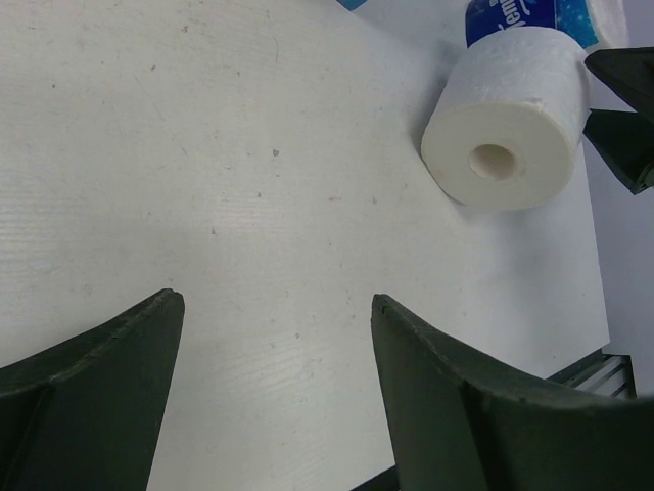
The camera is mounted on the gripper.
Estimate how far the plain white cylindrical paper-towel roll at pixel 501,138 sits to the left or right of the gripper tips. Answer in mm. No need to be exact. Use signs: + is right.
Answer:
159
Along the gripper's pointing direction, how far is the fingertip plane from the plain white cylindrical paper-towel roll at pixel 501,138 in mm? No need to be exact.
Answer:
190
